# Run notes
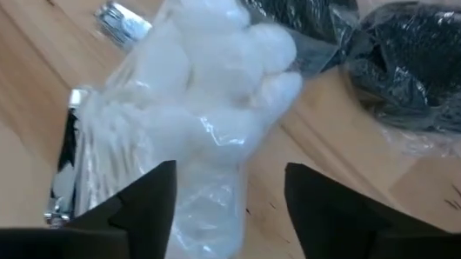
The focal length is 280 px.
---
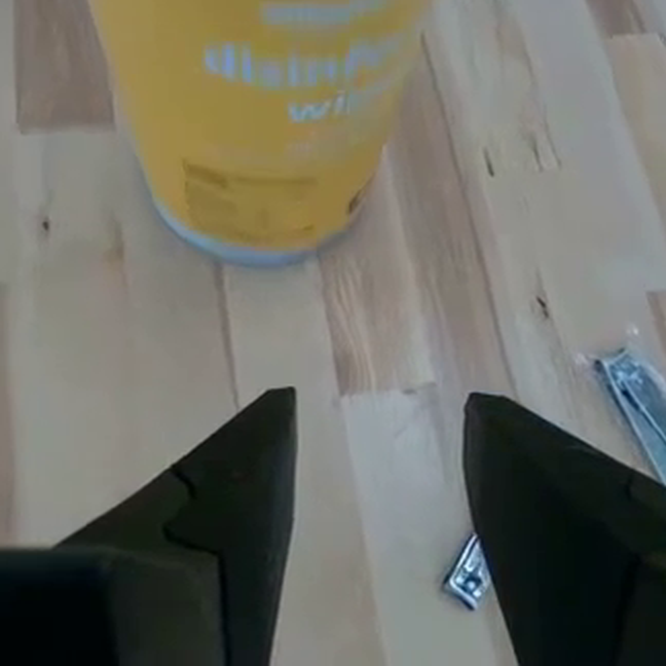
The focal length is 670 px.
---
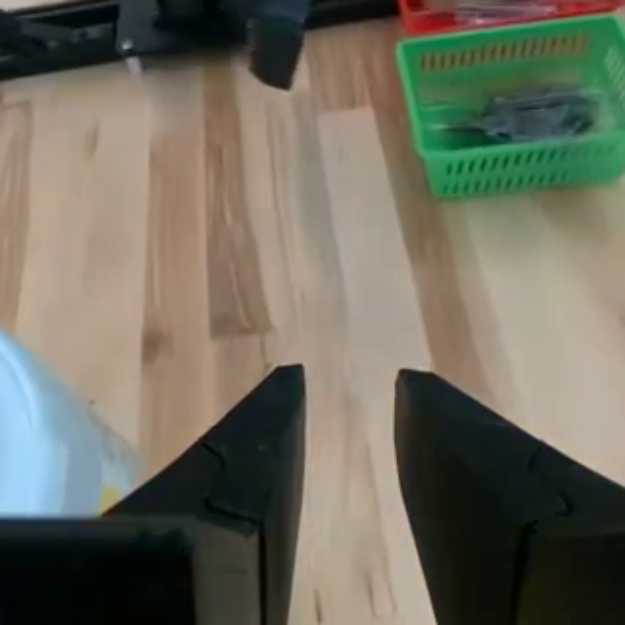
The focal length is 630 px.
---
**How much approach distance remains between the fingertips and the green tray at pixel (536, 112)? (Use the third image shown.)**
309 millimetres

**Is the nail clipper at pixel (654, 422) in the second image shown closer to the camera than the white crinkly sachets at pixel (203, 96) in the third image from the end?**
no

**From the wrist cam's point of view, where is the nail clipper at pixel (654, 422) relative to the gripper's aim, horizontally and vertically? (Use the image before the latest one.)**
139 millimetres to the right / 101 millimetres down

